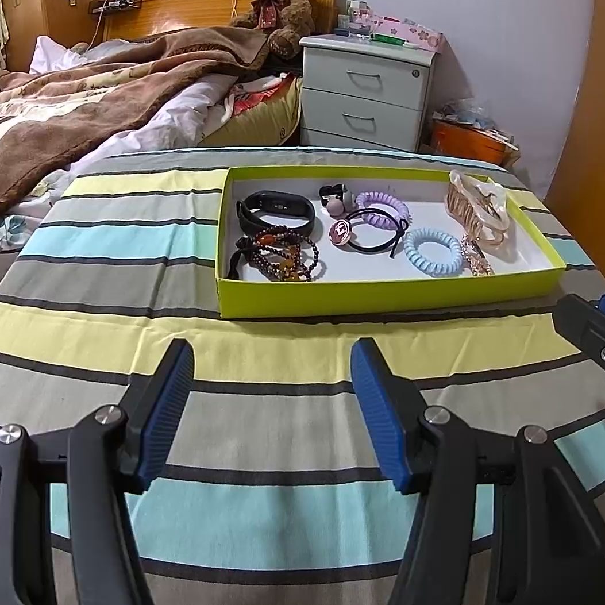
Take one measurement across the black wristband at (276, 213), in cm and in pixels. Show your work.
Real size ~ 6.7 cm
Endpoints: (236, 212), (314, 214)
Apparent size = sqrt((314 - 236)**2 + (214 - 212)**2) = 78 px
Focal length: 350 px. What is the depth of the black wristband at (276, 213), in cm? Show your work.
Distance = focal length * real size / apparent size = 350 * 6.7 / 78 = 30.1 cm
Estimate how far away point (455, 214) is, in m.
0.311
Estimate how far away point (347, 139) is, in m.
1.079
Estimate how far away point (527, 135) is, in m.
1.117
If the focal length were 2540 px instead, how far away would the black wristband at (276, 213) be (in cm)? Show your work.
Distance = focal length * real size / apparent size = 2540 * 6.7 / 78 = 218.2 cm
